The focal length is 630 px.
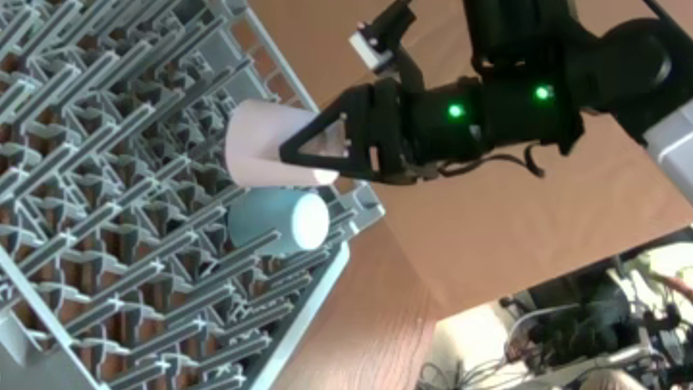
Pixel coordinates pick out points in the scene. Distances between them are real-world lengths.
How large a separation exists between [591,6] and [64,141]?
65.3 cm

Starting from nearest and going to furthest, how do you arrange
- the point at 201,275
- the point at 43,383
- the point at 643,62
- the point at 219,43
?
the point at 43,383, the point at 643,62, the point at 201,275, the point at 219,43

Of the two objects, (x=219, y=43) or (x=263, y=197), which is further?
(x=219, y=43)

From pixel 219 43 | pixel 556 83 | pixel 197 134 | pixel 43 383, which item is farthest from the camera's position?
pixel 219 43

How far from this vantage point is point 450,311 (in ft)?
3.475

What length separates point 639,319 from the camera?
252.8cm

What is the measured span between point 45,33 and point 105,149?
0.114 meters

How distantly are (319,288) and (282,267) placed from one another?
52 millimetres

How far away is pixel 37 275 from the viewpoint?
443mm

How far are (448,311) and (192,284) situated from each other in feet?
1.919

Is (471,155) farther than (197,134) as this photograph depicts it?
No

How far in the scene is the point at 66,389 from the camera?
35.2 centimetres

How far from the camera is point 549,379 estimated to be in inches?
99.60

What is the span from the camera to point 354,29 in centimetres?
92.3

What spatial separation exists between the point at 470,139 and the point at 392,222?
56.3 cm

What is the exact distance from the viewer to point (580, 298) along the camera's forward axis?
8.838ft

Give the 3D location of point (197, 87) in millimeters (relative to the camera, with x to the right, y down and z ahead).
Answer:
(-169, -121, 700)

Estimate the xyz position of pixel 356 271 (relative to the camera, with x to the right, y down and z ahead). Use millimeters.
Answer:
(10, 106, 880)

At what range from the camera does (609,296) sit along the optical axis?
8.557 ft

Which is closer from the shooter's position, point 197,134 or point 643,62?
point 643,62

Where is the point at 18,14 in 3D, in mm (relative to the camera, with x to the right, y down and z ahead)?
(-272, -151, 493)

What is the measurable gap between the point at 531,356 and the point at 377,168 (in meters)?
2.447

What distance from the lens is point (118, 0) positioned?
60.4 cm
